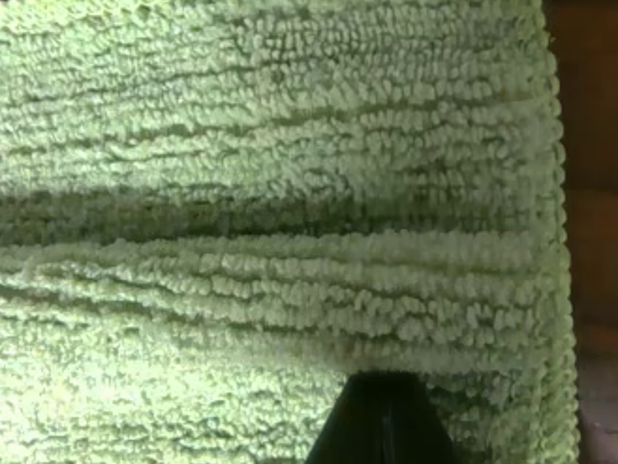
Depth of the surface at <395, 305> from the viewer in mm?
Approx. 85mm.
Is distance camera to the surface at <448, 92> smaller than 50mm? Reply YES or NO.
NO.
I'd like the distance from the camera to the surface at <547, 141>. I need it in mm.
Approx. 78mm.
